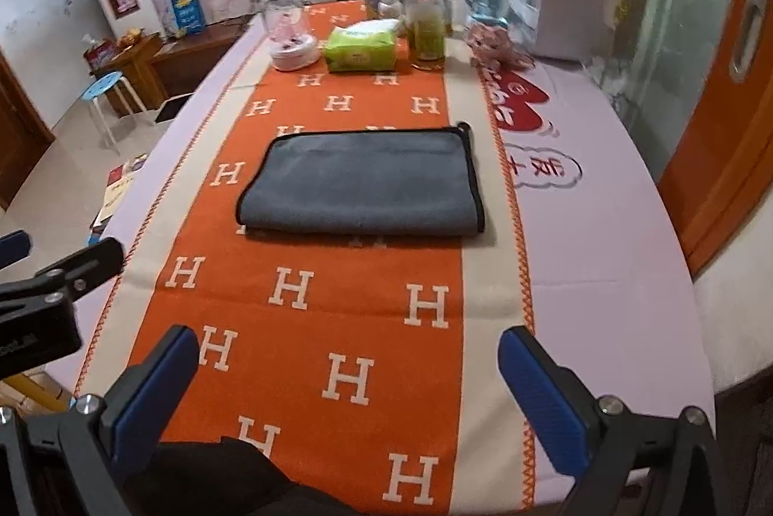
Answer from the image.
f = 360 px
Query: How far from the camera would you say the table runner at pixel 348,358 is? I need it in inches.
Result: 13.1 in.
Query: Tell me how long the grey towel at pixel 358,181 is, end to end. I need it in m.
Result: 0.300 m.
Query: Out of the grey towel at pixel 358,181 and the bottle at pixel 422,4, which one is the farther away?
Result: The bottle.
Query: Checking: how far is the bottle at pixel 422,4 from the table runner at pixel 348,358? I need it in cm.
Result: 56.9 cm.
